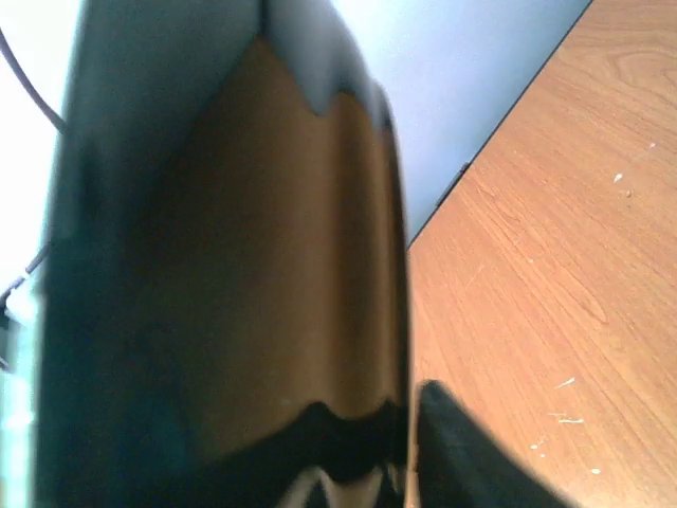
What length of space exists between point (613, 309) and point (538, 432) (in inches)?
4.67

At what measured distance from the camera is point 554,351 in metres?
0.36

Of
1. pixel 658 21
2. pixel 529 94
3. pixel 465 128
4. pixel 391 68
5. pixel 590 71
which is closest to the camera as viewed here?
pixel 658 21

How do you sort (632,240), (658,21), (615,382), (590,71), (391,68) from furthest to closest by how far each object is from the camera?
(391,68)
(590,71)
(658,21)
(632,240)
(615,382)

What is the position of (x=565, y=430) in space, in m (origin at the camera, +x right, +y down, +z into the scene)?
(0.180, 0.141, 0.325)

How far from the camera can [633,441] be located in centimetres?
27.9

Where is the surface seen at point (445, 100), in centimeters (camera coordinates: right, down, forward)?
(16.1, -22.7, 61.7)

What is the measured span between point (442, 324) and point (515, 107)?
11.91 inches

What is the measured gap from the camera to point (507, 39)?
1.876 feet

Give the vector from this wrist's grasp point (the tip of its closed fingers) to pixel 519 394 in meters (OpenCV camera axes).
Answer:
(0.165, 0.097, 0.281)

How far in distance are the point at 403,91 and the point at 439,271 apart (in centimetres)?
26.9

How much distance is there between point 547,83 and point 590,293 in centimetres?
29.2

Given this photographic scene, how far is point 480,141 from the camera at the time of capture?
65.5 centimetres

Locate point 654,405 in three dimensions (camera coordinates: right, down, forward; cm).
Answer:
(21.3, 10.4, 27.6)

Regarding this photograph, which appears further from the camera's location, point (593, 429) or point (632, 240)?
point (632, 240)

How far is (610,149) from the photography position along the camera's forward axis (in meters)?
0.38

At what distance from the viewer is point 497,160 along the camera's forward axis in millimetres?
542

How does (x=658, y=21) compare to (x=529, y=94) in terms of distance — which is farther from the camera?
(x=529, y=94)

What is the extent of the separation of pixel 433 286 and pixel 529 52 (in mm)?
360

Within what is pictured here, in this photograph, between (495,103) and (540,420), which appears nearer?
(540,420)

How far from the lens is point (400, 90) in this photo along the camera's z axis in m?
0.61

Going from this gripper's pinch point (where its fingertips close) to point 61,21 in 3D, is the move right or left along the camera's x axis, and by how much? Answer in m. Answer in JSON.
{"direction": "left", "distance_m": 0.339}

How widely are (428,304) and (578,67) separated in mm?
332

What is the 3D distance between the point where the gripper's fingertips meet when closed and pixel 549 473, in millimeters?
316

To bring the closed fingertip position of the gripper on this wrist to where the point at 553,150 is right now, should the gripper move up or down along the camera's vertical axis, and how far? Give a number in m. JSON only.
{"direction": "up", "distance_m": 0.144}

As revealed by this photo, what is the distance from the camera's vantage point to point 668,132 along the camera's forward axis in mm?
338

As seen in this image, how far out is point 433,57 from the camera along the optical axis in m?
0.58
